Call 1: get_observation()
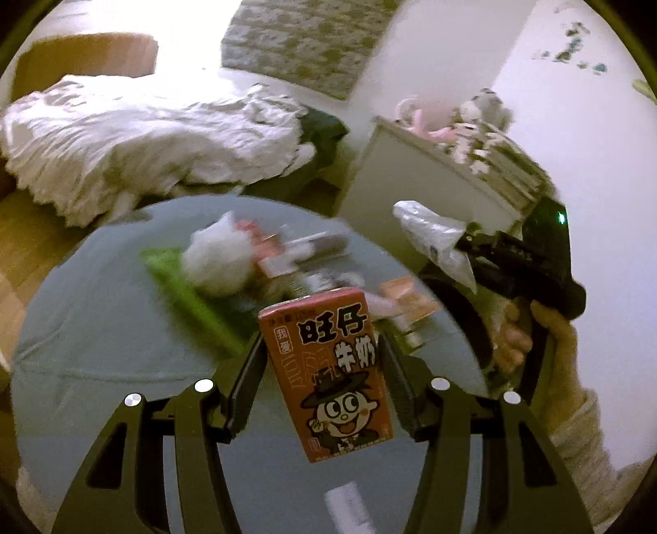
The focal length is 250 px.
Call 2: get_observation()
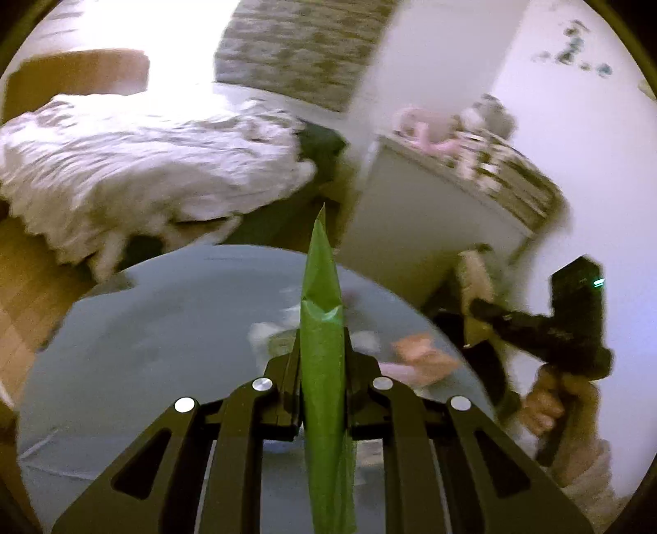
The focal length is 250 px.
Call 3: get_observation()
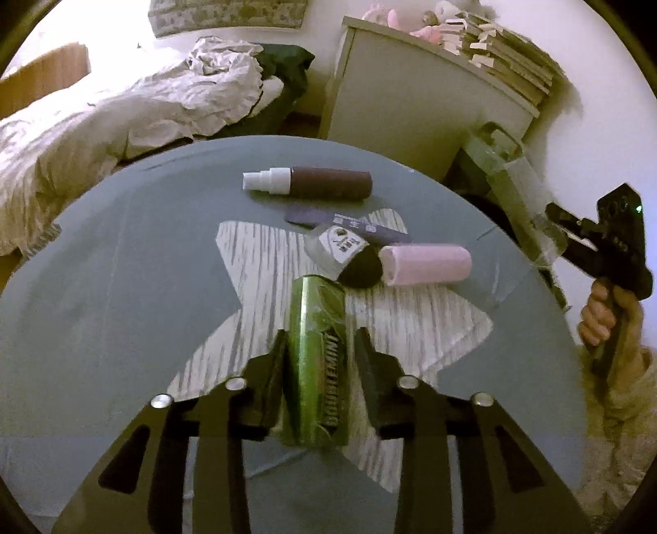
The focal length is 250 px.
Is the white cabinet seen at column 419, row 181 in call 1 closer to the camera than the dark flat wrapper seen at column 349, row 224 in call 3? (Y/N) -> N.
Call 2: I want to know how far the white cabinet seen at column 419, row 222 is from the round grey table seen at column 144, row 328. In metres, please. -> About 0.711 m.
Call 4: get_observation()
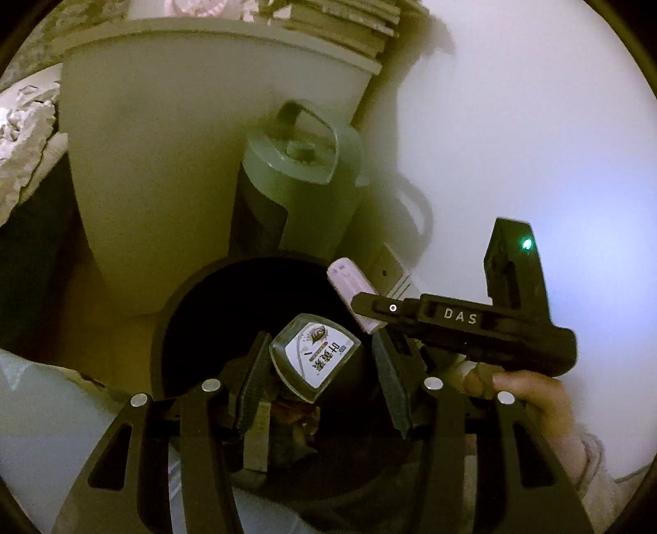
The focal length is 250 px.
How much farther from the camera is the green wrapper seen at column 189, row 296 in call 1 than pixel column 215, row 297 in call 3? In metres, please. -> 0.059 m.
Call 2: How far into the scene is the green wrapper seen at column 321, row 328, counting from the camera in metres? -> About 0.090 m.
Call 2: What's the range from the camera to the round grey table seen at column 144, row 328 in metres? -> About 0.198 m.
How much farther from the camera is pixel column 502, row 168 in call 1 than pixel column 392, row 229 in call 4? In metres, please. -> 0.143 m.
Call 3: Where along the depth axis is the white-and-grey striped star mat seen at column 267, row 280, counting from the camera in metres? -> About 0.148 m.
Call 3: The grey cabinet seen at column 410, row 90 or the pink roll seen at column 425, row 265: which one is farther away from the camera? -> The grey cabinet.
